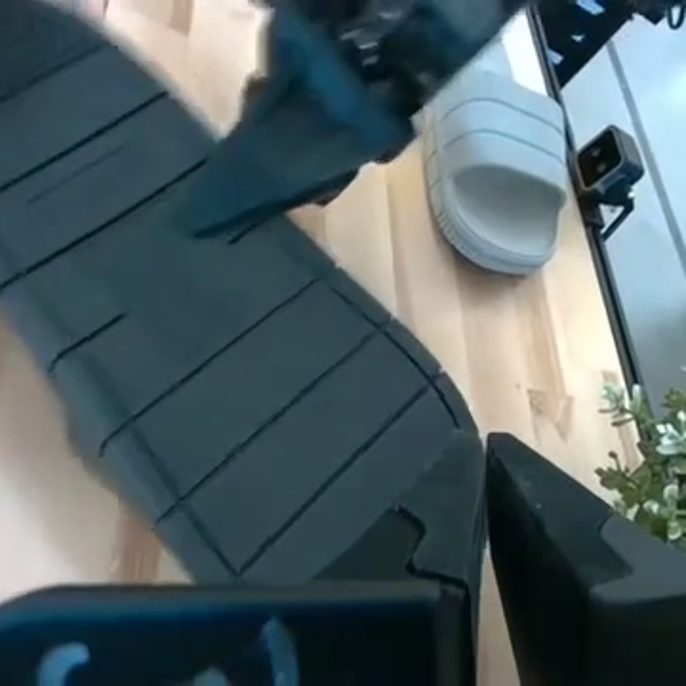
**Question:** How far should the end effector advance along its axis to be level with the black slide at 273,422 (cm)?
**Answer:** 8.4 cm

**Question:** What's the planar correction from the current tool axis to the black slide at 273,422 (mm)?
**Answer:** left: 61 mm, down: 36 mm

